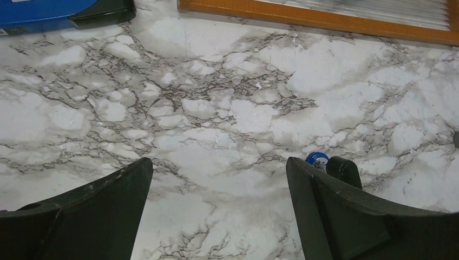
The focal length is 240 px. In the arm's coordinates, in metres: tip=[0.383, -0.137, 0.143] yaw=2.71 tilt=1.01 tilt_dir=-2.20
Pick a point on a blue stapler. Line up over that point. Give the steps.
Blue stapler: pixel (27, 15)
Going straight down, the gripper lands at: (191, 161)
Gap right in the image ≈ -0.153 m
Gap up in the image ≈ 0.132 m
Image right, in the arm's axes = (cos(yaw), sin(yaw)) = (cos(2.71), sin(2.71)) = (-0.908, 0.418)
Image up, in the arm's axes = (-sin(yaw), cos(yaw)) = (-0.418, -0.908)
Move = gap right · image right + gap up · image up = -0.153 · (-0.908, 0.418) + 0.132 · (-0.418, -0.908) = (0.084, -0.184) m
Target = tip + move = (0.383, -0.137) + (0.084, -0.184) = (0.467, -0.321) m
Length of the move = √(0.084² + (-0.184)²) = 0.202 m
Already lined up (within 0.02 m)? 0.202 ≥ 0.02, so no
